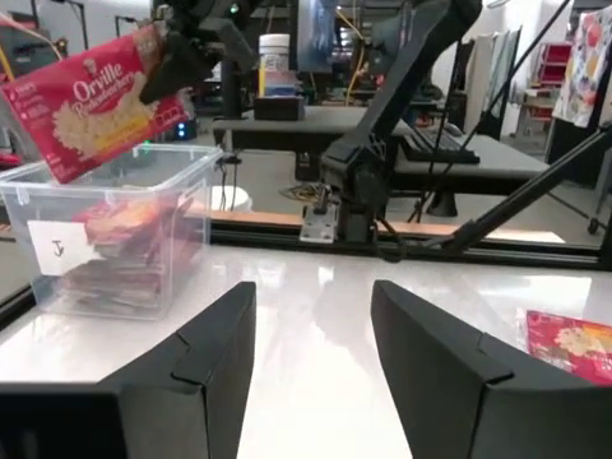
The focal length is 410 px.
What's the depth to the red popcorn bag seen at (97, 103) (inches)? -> Roughly 15.2 in from the viewpoint.
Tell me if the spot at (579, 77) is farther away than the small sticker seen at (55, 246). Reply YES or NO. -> YES.
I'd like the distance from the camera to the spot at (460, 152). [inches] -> The camera is 37.3 in from the spot at (460, 152).
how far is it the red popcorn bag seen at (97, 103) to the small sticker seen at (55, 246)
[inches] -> My estimate is 5.8 in.
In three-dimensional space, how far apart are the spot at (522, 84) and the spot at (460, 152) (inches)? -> It comes to 197.6 in.
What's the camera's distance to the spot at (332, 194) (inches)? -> About 24.0 in.
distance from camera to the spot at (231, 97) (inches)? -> The camera is 40.3 in from the spot at (231, 97).
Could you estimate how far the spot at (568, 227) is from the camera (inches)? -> Approximately 122.9 in.
